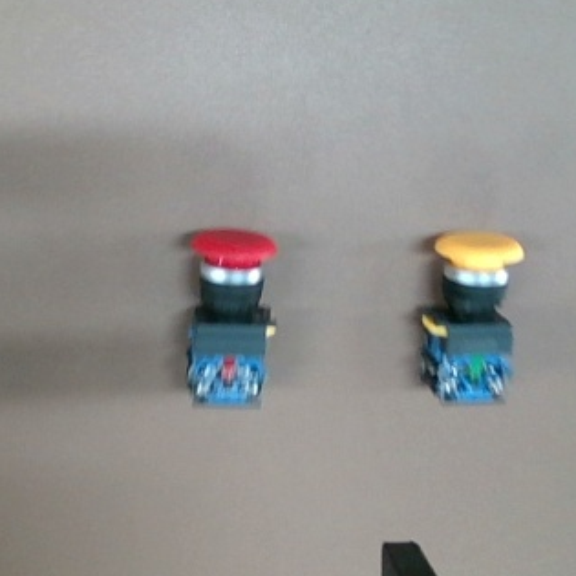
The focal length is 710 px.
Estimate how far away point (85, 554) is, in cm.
37.1
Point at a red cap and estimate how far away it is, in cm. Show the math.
Location: (229, 249)
Edge pixels: (194, 248), (277, 248)
Span in pixels = 277 - 194 = 83 px
Physical span ≈ 3.6 cm
Depth = focal length · physical span / span in pixels = 710 · 3.6 / 83 = 30.8 cm
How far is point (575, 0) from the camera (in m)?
0.319
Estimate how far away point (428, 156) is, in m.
0.332
